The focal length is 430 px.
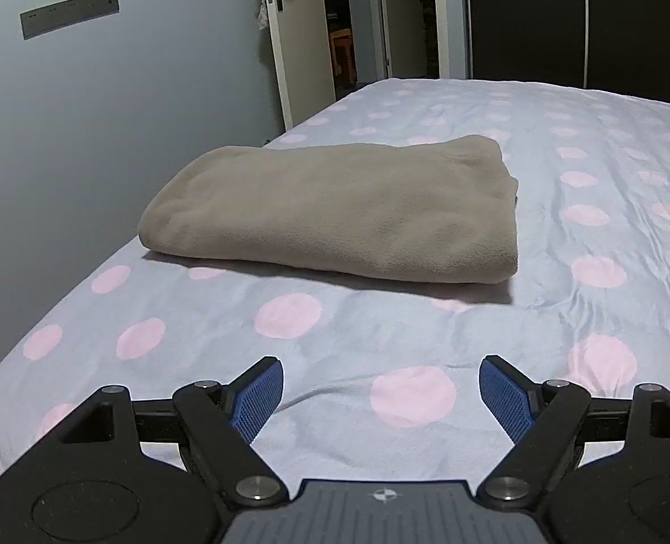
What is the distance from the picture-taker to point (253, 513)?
2.25 inches

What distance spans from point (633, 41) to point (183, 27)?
89.66 inches

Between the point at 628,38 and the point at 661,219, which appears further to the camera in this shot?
the point at 628,38

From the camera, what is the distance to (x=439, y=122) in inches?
39.61

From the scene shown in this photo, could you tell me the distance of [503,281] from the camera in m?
0.46

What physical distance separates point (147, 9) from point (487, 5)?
1797mm

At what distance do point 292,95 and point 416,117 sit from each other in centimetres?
117.6

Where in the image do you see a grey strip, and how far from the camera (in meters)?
[69,13], 1.029 meters

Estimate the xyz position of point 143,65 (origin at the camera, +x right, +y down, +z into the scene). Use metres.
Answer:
(-0.756, -0.778, 1.375)

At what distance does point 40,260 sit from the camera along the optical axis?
1.18m

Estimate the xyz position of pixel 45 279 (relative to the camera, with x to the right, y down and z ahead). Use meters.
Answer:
(-1.002, 0.031, 1.213)

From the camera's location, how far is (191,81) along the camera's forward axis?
1.60 m

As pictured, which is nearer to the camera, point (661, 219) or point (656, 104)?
point (661, 219)

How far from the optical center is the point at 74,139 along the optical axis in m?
1.21

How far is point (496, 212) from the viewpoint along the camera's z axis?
46.4 cm

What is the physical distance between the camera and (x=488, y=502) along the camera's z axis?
0.06 meters

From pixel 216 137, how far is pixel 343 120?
925 millimetres

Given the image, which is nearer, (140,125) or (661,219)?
(661,219)
